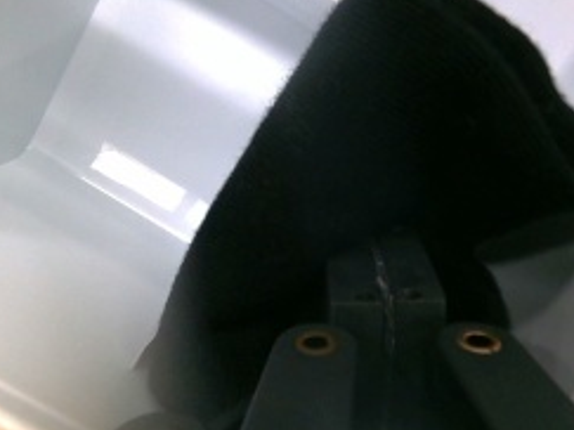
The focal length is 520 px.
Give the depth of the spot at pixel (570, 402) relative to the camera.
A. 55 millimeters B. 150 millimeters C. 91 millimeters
A

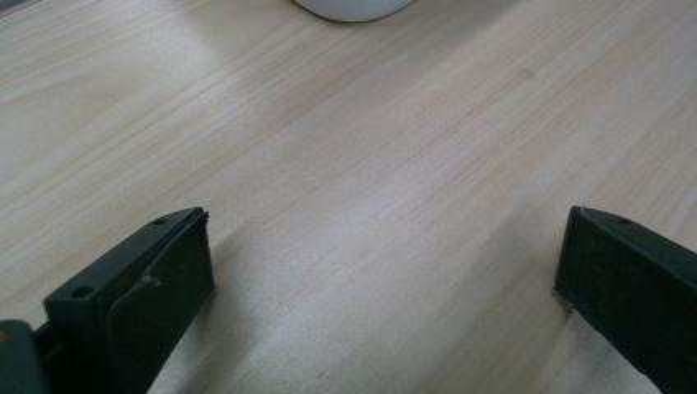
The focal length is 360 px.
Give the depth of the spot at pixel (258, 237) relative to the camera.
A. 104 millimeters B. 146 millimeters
A

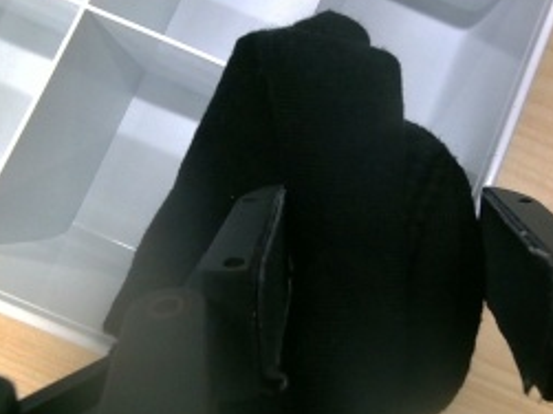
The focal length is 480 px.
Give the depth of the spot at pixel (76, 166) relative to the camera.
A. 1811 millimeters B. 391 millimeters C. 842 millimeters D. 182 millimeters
D

